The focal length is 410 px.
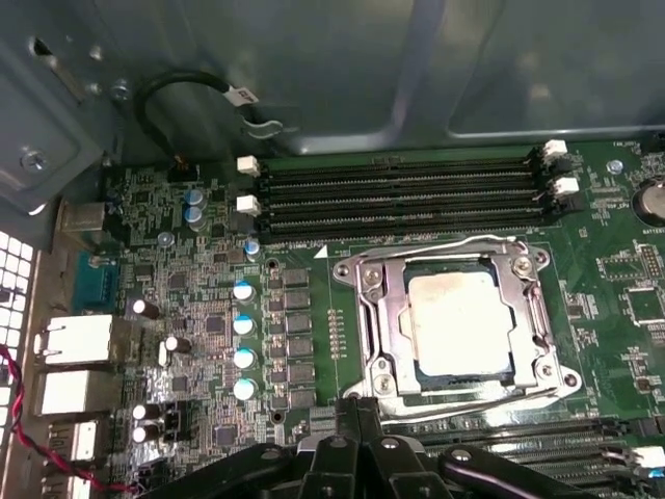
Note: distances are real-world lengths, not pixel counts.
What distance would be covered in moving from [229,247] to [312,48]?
0.09 metres

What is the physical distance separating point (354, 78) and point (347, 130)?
0.117 feet

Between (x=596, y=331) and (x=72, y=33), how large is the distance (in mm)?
237

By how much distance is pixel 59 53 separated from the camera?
12.7 centimetres

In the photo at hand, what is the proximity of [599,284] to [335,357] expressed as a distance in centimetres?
13.0

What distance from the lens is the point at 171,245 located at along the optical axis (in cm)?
19.5

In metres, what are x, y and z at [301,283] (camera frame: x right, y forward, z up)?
(-0.013, 0.184, -0.013)

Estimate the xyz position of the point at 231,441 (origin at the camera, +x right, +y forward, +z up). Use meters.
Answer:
(-0.041, 0.168, -0.076)

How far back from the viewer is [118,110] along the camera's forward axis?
6.49 inches

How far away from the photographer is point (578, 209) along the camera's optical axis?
0.19 metres

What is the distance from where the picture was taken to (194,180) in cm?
20.6

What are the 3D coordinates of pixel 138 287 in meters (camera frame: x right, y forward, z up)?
(-0.088, 0.188, -0.015)

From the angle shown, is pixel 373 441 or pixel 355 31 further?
pixel 355 31

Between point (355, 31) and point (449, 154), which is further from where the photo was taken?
point (449, 154)

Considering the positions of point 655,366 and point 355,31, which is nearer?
point 355,31

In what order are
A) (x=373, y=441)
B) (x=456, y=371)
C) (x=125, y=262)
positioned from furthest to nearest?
(x=125, y=262)
(x=456, y=371)
(x=373, y=441)

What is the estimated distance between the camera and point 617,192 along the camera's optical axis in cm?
21.0

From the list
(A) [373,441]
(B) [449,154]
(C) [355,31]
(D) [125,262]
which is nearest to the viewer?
(A) [373,441]

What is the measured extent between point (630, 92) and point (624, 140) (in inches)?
1.64

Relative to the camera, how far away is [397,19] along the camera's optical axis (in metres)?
0.14

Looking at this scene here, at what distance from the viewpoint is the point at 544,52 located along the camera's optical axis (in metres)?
0.16

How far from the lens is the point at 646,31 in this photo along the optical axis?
15.4cm

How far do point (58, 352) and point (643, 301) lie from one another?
9.84 inches
